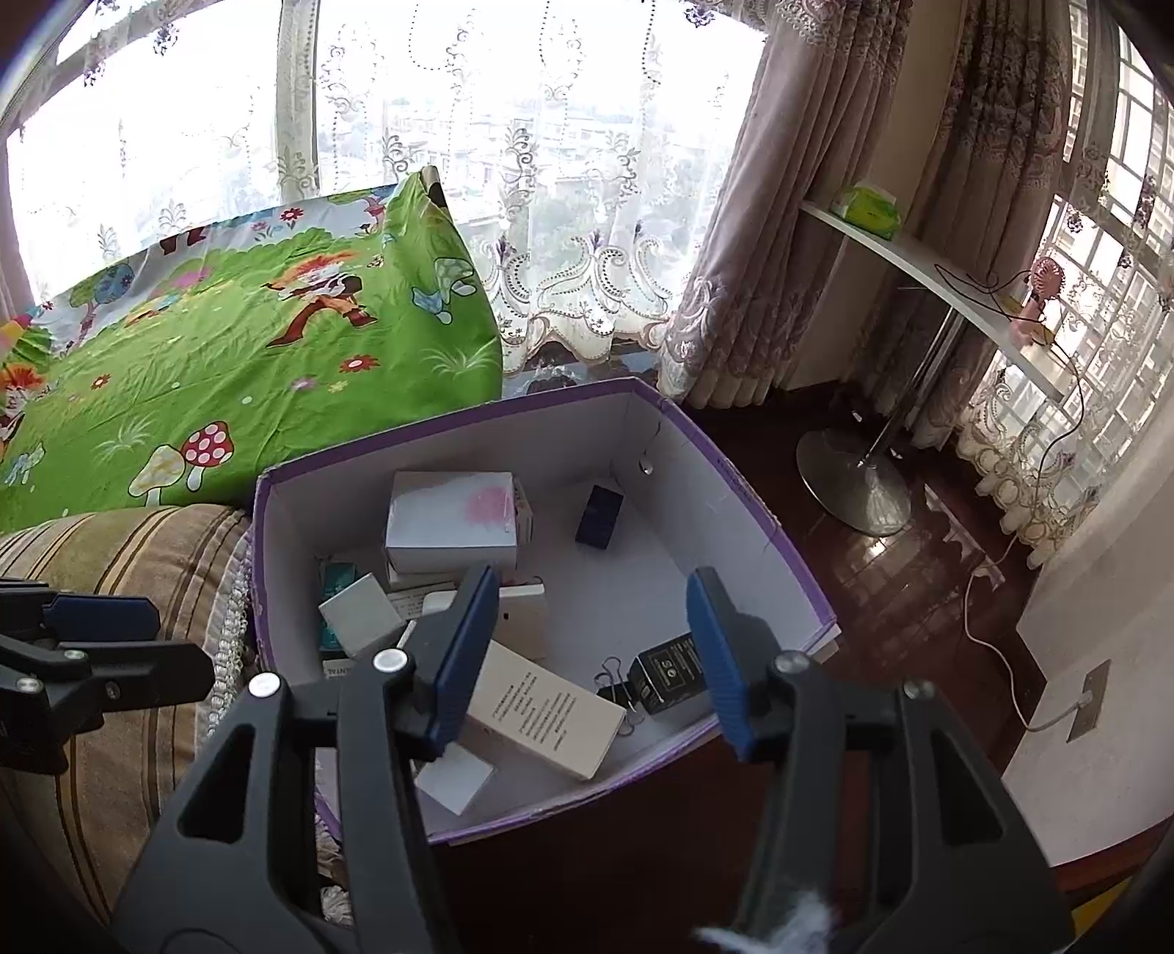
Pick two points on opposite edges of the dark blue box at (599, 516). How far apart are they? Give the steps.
True size ≈ 5.4 cm
Edges: (589, 547), (609, 489)
Size in the image = sqrt((609 - 589)^2 + (547 - 489)^2) = 61 px
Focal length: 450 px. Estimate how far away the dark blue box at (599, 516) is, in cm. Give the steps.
Distance = focal length * true size / size in the image = 450 * 5.4 / 61 = 39.8 cm
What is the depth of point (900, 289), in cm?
116.6
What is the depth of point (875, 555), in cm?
111.7
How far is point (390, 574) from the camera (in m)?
0.28
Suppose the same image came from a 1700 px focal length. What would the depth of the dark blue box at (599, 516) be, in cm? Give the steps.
Distance = focal length * true size / size in the image = 1700 * 5.4 / 61 = 150.5 cm
